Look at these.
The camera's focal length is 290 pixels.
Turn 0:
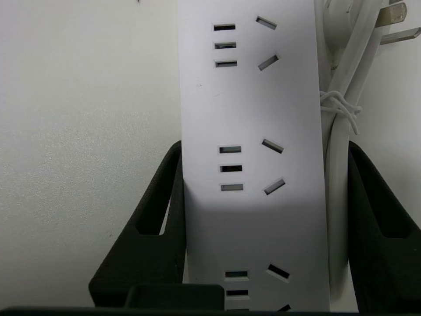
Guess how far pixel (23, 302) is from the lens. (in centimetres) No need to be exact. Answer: 13 centimeters
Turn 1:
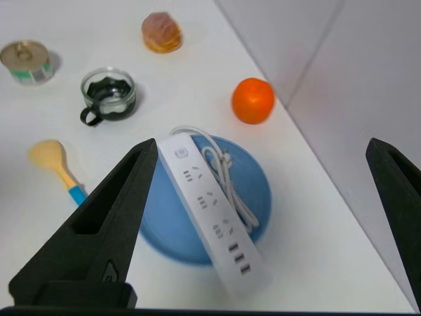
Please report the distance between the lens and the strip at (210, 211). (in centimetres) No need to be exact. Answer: 36 centimeters
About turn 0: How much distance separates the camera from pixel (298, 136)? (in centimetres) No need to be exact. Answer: 10 centimeters
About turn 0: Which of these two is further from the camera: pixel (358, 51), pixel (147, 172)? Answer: Pixel (147, 172)
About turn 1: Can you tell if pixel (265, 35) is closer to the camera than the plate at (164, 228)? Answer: No
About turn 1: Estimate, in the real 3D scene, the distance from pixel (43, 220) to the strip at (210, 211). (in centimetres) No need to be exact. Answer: 22 centimeters
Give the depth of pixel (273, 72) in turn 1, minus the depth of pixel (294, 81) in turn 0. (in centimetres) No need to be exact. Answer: 46 centimeters
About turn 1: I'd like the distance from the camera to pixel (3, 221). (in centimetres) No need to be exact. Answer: 38 centimeters
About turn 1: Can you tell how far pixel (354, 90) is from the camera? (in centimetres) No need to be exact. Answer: 39 centimeters
